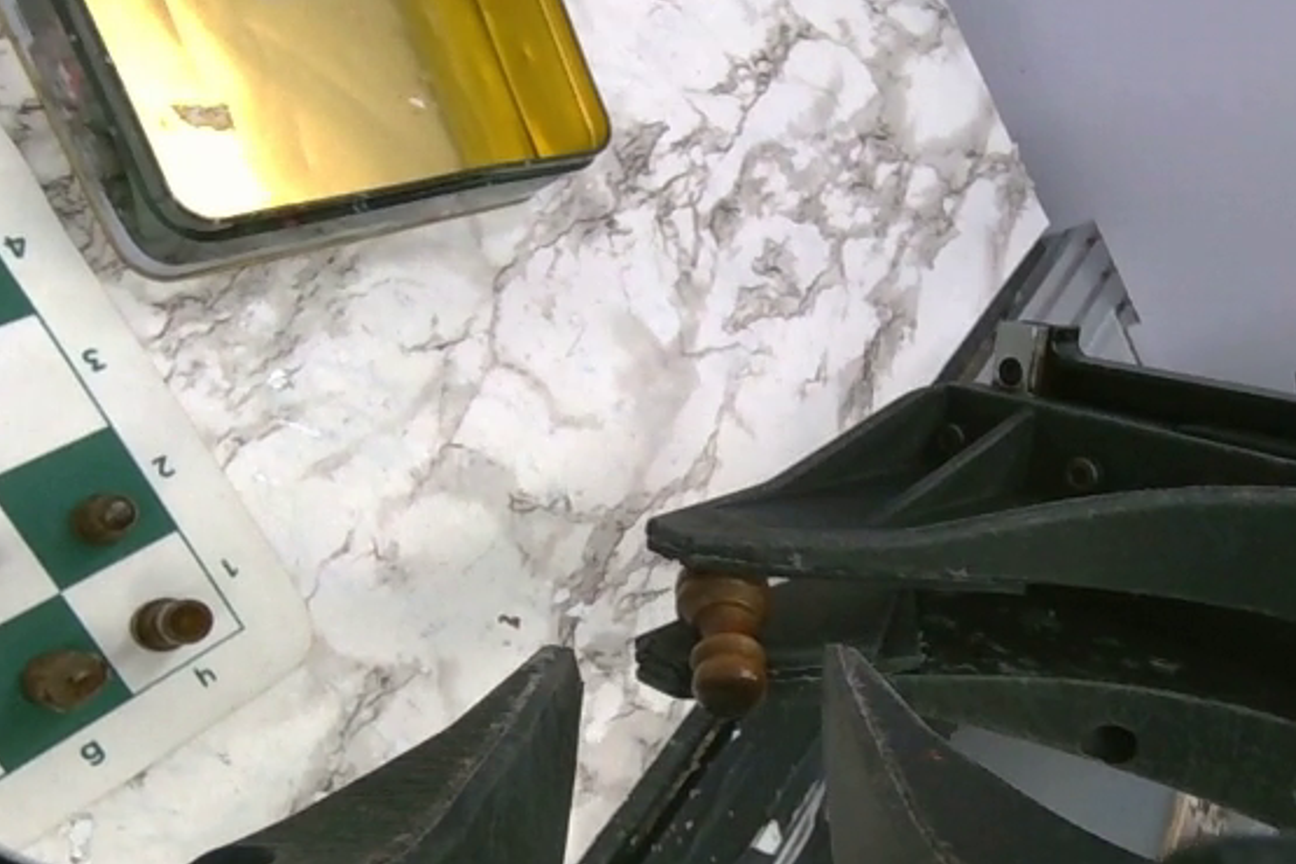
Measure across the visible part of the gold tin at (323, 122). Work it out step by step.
Actual size ≈ 18.2 cm
Edges: (52, 122), (605, 122)
Apparent size = 605 − 52 = 553 px
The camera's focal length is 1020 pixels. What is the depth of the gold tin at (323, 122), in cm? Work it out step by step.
Distance from the camera = focal length × actual size / apparent size = 1020 × 18.2 / 553 = 33.6 cm
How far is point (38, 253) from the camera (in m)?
0.299
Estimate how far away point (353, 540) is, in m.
0.358
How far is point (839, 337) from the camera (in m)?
0.556
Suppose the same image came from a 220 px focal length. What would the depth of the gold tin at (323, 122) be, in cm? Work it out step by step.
Distance from the camera = focal length × actual size / apparent size = 220 × 18.2 / 553 = 7.2 cm
